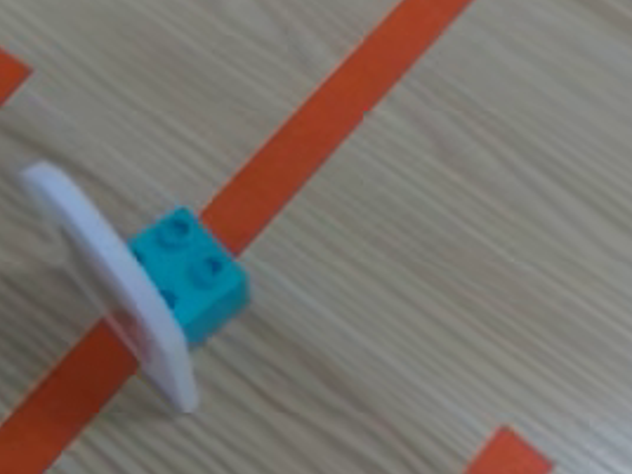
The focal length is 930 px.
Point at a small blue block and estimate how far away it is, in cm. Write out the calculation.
Position in the image: (189, 279)
Edges: (160, 218), (226, 321)
Size in the image = sqrt((226 - 160)^2 + (321 - 218)^2) = 122 px
Actual size: about 3.6 cm
Depth = focal length * actual size / size in the image = 930 * 3.6 / 122 = 27.4 cm
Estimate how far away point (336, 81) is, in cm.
32.2
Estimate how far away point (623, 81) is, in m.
0.33
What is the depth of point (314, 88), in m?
0.32
